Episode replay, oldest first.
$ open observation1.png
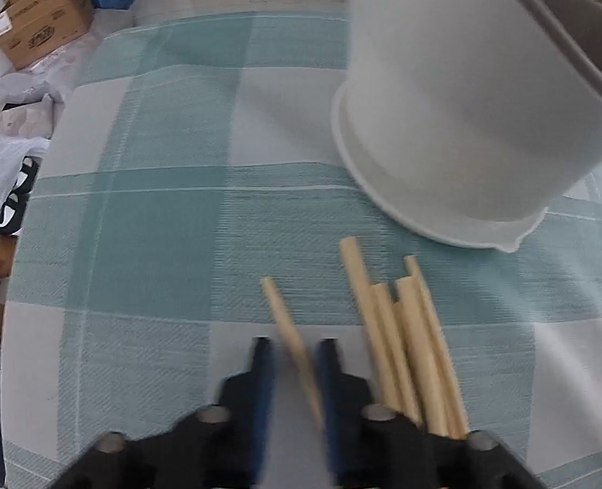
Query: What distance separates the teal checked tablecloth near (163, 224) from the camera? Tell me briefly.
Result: Maybe 0.140 meters.
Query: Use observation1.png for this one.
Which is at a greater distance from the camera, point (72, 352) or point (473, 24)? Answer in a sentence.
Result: It's point (72, 352).
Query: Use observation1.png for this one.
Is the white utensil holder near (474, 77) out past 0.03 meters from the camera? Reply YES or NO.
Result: YES.
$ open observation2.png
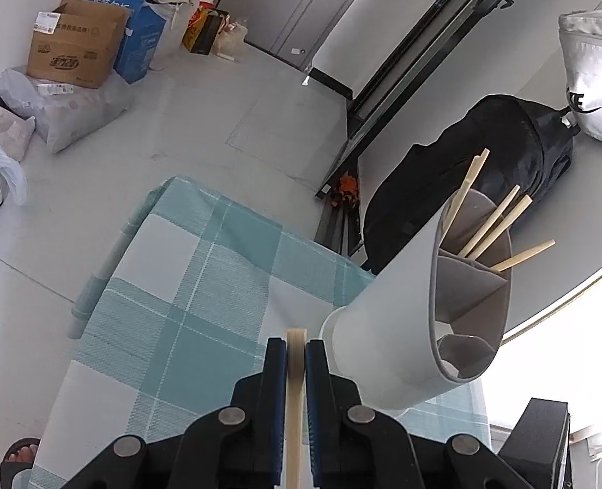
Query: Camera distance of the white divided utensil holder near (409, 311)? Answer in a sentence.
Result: It's roughly 0.197 meters from the lens.
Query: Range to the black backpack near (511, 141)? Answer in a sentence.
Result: The camera is 0.443 meters from the black backpack near (511, 141).
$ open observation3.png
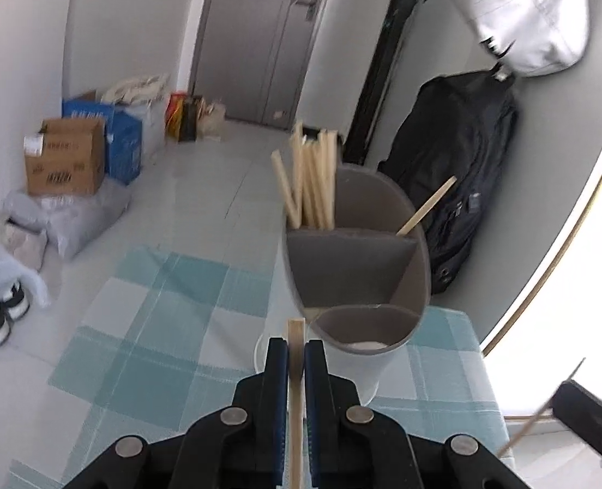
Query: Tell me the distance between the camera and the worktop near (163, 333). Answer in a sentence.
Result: I'd estimate 0.287 meters.
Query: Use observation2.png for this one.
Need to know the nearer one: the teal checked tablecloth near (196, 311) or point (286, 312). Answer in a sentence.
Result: I'd say the teal checked tablecloth near (196, 311).
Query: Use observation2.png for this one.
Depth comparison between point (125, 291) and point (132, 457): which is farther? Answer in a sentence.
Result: Point (125, 291) sits farther back.
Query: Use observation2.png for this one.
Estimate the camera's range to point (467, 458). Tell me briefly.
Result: Looks like 0.058 meters.
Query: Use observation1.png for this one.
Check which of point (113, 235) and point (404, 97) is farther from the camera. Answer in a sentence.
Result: Point (113, 235) is further away.
